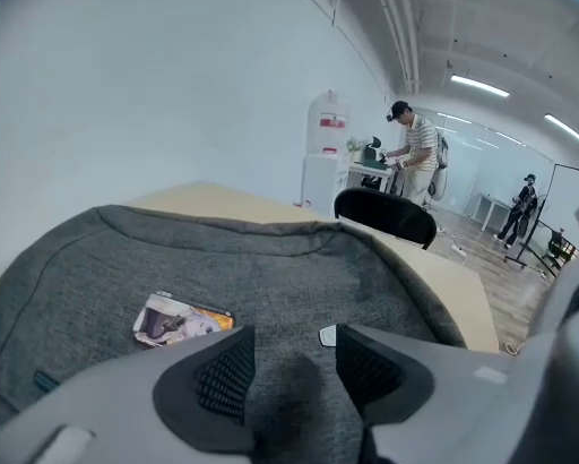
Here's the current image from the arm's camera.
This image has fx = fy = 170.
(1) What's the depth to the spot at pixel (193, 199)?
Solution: The camera is 51.8 centimetres from the spot at pixel (193, 199).
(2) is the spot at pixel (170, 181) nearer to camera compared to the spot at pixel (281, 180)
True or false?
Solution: True.
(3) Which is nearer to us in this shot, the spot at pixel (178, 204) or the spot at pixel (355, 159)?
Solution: Closer: the spot at pixel (178, 204)
